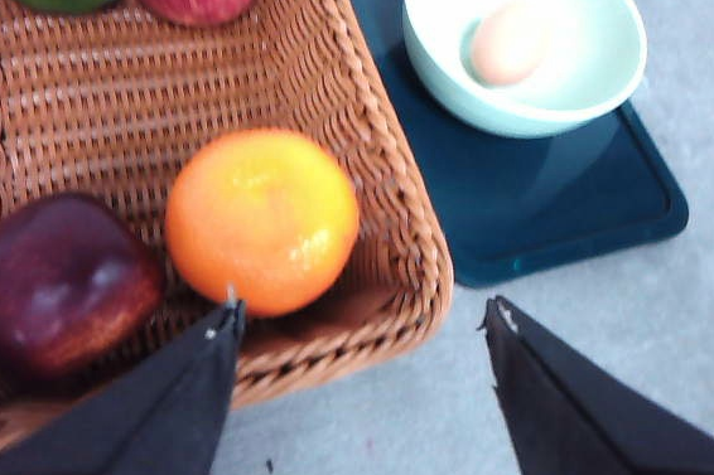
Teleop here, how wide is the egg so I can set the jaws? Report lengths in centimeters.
5.6 cm.
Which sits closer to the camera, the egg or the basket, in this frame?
The basket.
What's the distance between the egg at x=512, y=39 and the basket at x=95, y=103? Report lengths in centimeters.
24.1 cm.
